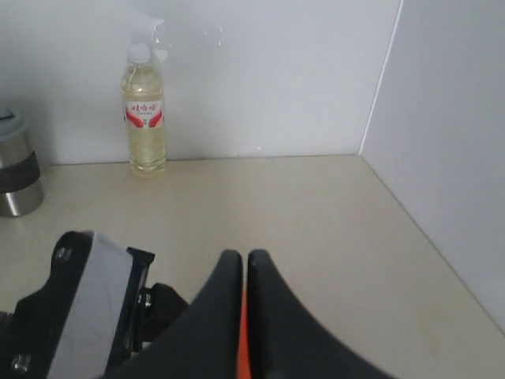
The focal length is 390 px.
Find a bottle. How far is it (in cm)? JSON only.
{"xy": [140, 83], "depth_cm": 57.8}
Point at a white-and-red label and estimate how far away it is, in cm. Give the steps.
Pixel: (143, 114)
Endpoints: (124, 115), (164, 113)
Span in pixels = √((164 − 124)² + (115 − 113)²) = 40 px
Actual span ≈ 5.9 cm
Depth = focal length × actual span / span in pixels = 390 × 5.9 / 40 = 57.5 cm
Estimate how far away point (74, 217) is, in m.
0.58
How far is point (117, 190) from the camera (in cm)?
64.1
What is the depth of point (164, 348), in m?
0.07
